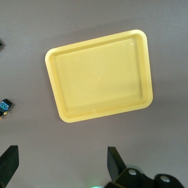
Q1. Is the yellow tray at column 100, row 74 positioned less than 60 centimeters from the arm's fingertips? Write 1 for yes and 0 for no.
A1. 1

